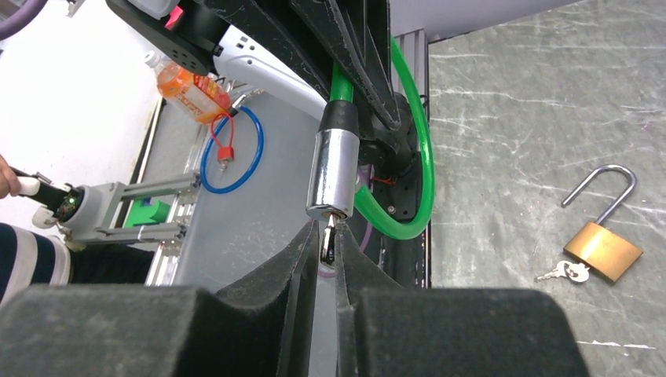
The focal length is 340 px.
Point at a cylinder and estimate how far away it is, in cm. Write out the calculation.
Position in the image: (331, 190)
Opposite edges: (328, 217), (339, 128)
Apparent span = √((339 − 328)² + (217 − 128)²) = 90 px
Real span ≈ 4.1 cm
Distance from the camera = focal length × real span / apparent span = 340 × 4.1 / 90 = 15.5 cm
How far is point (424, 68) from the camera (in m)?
0.62
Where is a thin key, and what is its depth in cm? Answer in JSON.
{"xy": [558, 272], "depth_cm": 39.3}
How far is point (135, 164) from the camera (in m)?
2.51
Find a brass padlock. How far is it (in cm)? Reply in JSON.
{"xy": [598, 247], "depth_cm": 37.4}
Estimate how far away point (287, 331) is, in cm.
6.2
